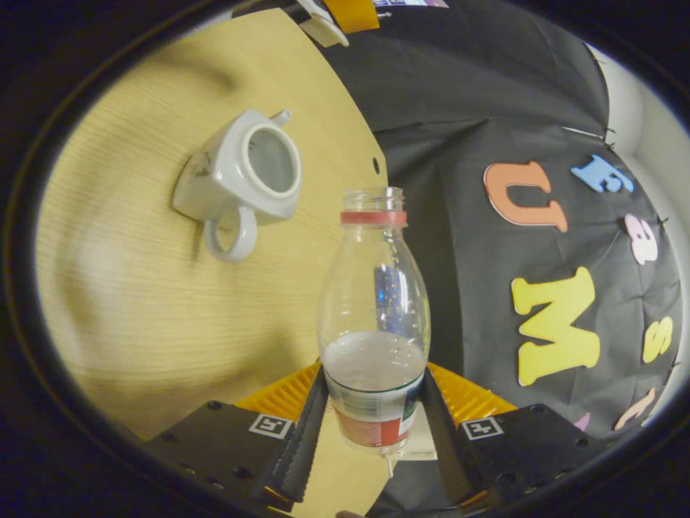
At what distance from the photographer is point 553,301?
0.43m

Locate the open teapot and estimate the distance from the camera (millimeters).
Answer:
(243, 179), 108 millimeters

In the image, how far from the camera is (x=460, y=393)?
0.273ft

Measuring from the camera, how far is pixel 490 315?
1.628 feet

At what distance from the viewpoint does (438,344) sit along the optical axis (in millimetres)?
528

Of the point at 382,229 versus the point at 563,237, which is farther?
the point at 563,237

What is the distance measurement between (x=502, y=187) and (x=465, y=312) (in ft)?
1.63

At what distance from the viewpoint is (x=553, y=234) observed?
50.2cm

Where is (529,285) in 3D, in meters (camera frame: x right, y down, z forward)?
(0.498, 0.080, 0.480)

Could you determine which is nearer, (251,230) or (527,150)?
(251,230)

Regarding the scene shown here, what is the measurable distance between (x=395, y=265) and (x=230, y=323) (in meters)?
0.16

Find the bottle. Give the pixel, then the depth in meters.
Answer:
[374,317], 0.092 meters

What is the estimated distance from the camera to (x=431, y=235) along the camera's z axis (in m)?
0.64

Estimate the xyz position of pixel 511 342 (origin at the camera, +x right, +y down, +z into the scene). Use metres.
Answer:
(0.422, 0.247, 0.447)

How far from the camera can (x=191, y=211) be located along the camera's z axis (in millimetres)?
132

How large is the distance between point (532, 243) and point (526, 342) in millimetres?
333

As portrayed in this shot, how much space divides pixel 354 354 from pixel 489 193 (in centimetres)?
76.4

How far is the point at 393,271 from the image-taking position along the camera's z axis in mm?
96

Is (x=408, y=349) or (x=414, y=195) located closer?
(x=408, y=349)
